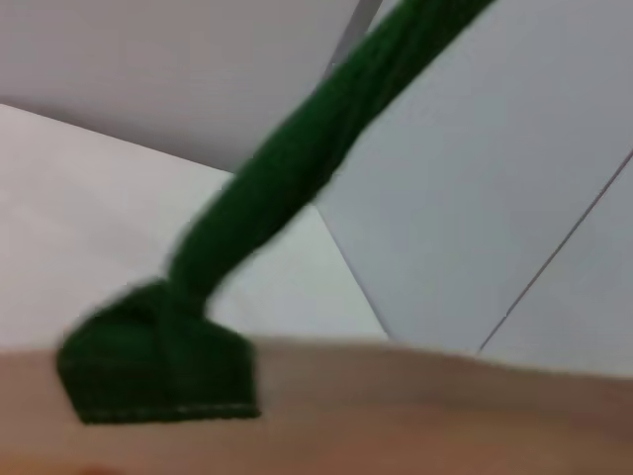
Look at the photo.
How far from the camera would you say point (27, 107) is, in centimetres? Around 60.1 cm.
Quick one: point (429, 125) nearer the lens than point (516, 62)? No.
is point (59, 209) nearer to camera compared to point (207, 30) Yes.
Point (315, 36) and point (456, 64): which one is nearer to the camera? Point (456, 64).
